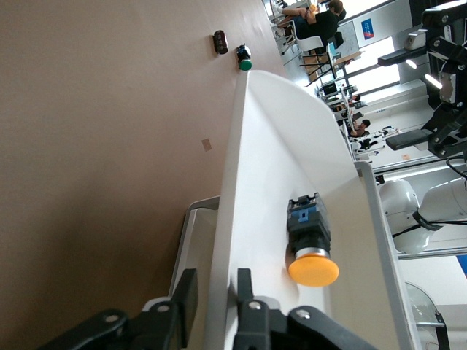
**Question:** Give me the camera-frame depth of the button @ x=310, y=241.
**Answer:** Roughly 23.5 centimeters

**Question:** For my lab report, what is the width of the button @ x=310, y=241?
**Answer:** Roughly 3.9 centimeters

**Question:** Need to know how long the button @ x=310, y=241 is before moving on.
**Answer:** Roughly 8.3 centimeters

